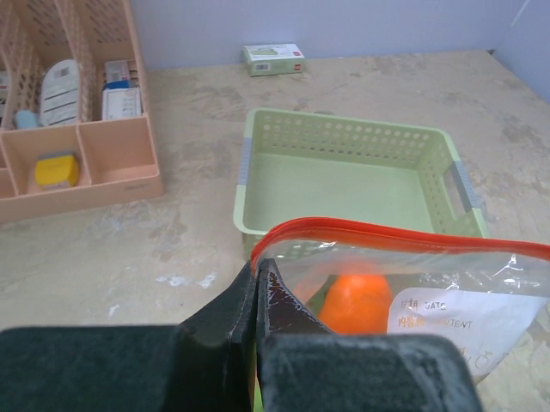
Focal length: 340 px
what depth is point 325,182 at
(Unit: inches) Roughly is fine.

The distance from the camera to point 325,182 is 20 in.

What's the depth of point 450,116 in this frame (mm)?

In camera coordinates, point 450,116 has a depth of 653 mm.

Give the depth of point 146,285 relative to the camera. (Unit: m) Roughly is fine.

Point 146,285 sits 0.39 m from the camera.

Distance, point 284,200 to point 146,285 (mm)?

In the real scene, point 284,200 and point 146,285 are separated by 212 mm, point to point.

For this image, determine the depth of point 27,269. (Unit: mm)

From the viewpoint of this photo, point 27,269 is 383 mm away.

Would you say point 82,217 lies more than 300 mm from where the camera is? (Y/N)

Y

